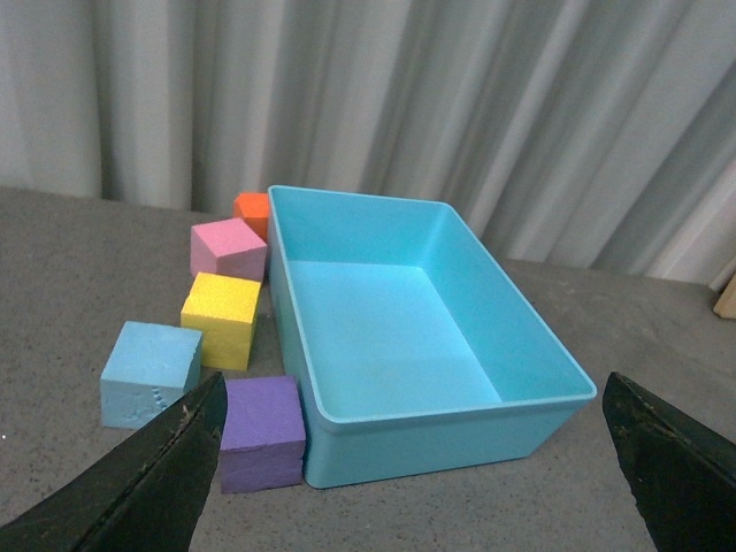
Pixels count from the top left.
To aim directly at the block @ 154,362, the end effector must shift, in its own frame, down.
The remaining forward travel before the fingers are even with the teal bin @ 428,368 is 30.0 cm.
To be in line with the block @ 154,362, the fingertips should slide 16.9 cm to the left.
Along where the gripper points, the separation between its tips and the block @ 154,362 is 18.9 cm.
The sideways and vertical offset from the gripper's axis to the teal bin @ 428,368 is 5.4 cm to the right and 25.5 cm down.
